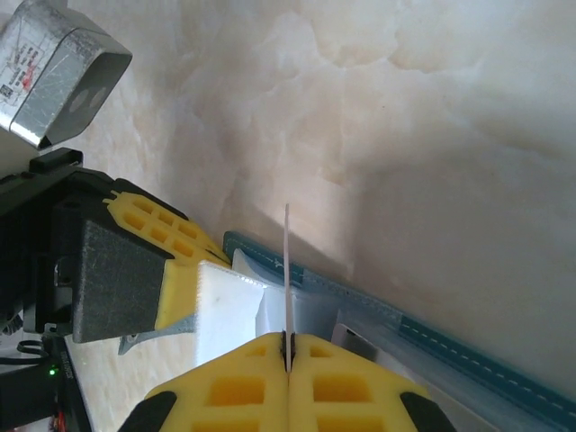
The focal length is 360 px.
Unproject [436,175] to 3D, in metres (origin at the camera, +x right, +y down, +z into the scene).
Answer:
(0.044, -0.013, 0.105)

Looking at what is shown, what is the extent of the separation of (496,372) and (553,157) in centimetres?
5.7

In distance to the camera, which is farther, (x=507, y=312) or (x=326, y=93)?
(x=326, y=93)

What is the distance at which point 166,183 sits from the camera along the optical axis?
23.5 centimetres

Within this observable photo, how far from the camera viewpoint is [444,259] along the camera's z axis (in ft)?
0.339

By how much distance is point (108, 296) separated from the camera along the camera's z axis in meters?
0.141

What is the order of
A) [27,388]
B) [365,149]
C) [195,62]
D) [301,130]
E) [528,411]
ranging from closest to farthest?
[528,411] < [365,149] < [301,130] < [195,62] < [27,388]

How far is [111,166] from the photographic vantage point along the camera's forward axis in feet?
1.036

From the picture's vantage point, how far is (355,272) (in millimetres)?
126

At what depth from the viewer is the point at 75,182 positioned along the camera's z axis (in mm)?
151

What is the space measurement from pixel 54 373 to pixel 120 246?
39.0cm

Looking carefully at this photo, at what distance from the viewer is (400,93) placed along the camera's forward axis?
113mm

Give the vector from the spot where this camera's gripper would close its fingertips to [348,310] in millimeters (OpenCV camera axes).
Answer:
(21, -3, 33)

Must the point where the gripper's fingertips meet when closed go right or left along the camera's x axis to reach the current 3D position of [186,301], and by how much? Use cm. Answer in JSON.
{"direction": "left", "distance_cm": 4.5}

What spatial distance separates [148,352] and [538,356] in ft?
0.804

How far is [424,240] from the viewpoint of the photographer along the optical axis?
0.353 ft

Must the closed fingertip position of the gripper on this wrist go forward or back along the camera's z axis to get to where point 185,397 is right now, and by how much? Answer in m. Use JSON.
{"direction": "back", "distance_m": 0.031}

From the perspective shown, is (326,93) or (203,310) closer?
(326,93)

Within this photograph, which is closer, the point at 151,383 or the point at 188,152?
the point at 188,152

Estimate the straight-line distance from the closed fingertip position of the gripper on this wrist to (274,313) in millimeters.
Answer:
49

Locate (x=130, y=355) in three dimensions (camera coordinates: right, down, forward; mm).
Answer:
(-129, 111, 286)

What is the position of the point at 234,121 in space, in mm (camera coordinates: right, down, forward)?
(-27, -49, 179)

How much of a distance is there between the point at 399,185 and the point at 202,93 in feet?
0.445

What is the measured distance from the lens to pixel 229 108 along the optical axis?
18.2cm

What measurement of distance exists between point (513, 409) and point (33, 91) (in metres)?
0.165

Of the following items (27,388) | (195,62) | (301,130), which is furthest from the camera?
(27,388)

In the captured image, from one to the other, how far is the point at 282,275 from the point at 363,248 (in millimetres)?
41
